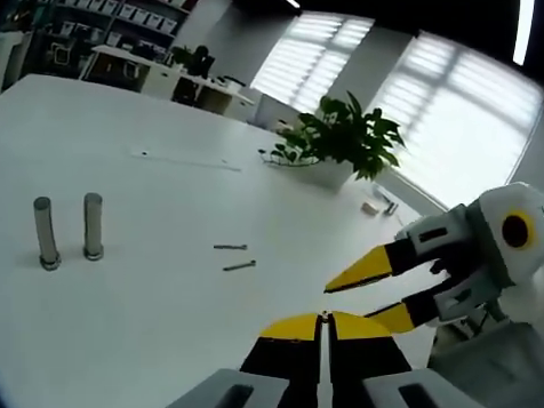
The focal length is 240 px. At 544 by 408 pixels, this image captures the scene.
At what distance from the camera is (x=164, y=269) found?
0.239m

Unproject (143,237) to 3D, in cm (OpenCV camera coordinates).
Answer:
(-15.8, 3.8, 26.2)

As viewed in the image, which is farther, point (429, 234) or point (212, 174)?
point (212, 174)

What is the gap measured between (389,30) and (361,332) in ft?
11.276

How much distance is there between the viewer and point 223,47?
4475 millimetres

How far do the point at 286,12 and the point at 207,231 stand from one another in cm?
497.7

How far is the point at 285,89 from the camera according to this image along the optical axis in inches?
134.05

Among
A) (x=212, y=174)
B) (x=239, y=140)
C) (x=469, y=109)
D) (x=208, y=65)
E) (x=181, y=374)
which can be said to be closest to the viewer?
(x=181, y=374)

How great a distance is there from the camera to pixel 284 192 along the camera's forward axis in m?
0.619

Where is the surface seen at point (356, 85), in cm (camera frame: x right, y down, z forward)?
(95.1, -145.0, 254.1)

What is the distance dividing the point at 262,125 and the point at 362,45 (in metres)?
2.063

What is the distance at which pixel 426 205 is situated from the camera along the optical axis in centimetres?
196.3

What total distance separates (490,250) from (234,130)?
0.980 m

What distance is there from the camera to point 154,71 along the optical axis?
7.102 ft

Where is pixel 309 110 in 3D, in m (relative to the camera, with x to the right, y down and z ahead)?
(0.464, -1.268, 3.074)

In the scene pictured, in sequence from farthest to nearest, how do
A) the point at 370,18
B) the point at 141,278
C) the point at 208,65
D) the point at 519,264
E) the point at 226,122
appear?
the point at 208,65, the point at 370,18, the point at 226,122, the point at 141,278, the point at 519,264

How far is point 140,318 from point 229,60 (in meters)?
5.433

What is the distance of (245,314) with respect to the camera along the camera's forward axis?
0.237m

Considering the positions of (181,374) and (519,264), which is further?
(181,374)

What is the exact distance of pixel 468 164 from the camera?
1.730 metres

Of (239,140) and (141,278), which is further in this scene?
(239,140)

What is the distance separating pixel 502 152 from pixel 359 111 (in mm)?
1948

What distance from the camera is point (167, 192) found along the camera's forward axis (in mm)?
369
